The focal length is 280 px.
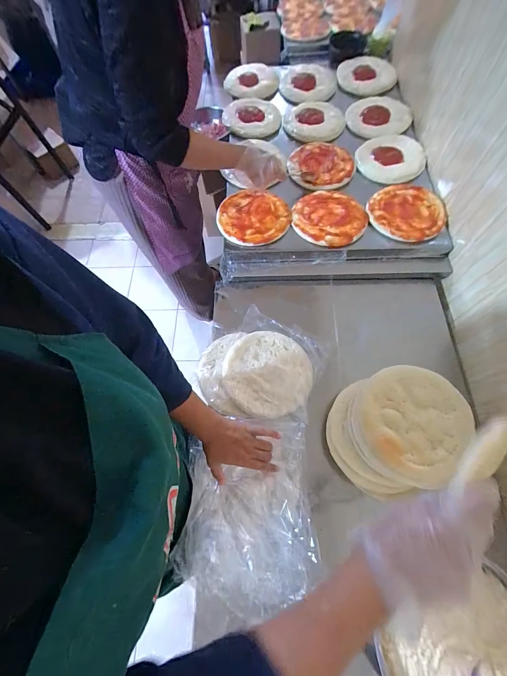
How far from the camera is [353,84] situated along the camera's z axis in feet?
3.54

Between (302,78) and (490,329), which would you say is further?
(302,78)

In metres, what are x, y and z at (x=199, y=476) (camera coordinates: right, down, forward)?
(-0.108, 0.278, 0.571)

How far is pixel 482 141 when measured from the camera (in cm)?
66.9

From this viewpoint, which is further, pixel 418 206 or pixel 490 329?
pixel 418 206

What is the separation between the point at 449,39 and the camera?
772mm

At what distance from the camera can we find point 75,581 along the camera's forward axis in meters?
0.15

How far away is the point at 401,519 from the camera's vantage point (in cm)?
27.8

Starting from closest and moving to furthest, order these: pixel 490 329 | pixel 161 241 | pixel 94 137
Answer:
pixel 490 329 → pixel 94 137 → pixel 161 241

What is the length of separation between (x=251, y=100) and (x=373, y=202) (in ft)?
1.95

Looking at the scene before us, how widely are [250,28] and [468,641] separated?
9.736 ft

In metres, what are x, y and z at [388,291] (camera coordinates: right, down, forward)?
(0.366, -0.126, 0.770)

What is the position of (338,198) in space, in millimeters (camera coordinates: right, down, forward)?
(243, -400, 815)

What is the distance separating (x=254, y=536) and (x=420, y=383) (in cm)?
41.6

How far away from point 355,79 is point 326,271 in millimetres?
881

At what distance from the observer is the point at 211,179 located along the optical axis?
1.42m

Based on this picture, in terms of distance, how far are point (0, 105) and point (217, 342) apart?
2132 mm

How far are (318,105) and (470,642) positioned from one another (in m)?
1.41

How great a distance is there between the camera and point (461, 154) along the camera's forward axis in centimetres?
73.8

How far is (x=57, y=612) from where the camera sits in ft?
0.47

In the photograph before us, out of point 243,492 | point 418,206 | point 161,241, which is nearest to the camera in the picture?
point 243,492

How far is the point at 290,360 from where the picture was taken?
0.68 metres

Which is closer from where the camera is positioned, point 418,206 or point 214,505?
point 214,505
